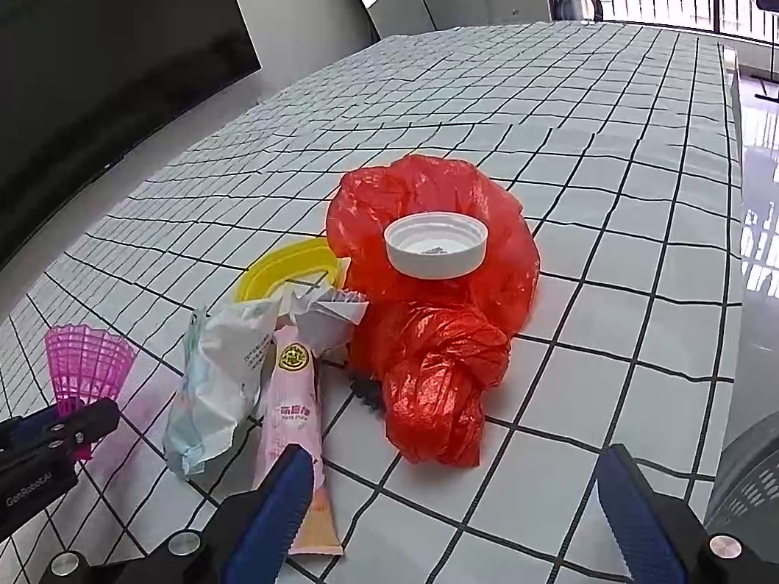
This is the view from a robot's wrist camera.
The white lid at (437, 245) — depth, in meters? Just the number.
0.164
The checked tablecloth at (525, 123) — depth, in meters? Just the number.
0.385
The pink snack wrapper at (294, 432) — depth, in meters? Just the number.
0.173
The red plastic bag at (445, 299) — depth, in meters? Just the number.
0.174
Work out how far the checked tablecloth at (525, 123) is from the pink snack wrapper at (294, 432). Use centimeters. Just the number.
34.9
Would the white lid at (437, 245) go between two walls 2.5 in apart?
yes
